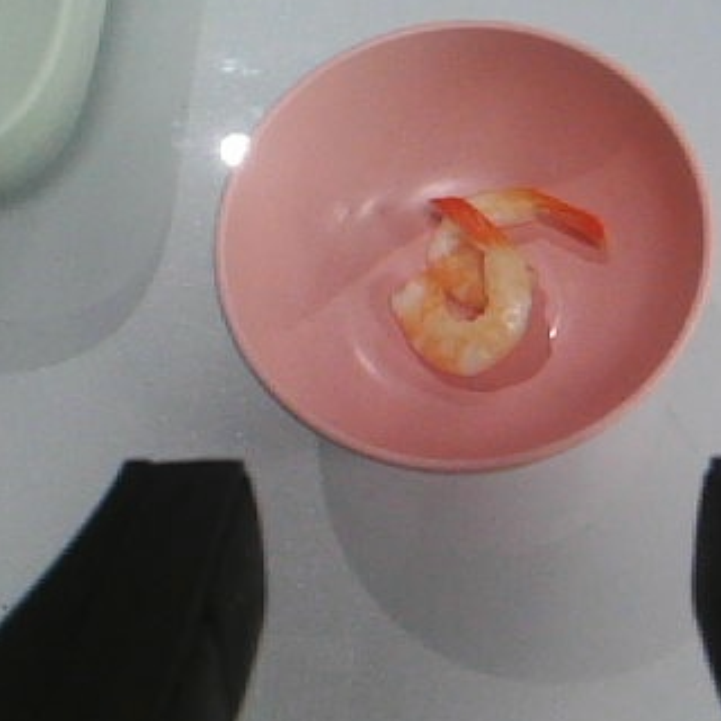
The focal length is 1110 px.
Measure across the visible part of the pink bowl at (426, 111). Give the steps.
Physical size: about 13.3 cm
Edge pixels: (217, 246), (710, 246)
Apparent size = 710 - 217 = 493 px
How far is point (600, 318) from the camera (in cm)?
33.0
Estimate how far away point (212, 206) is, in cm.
37.7
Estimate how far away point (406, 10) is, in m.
0.408
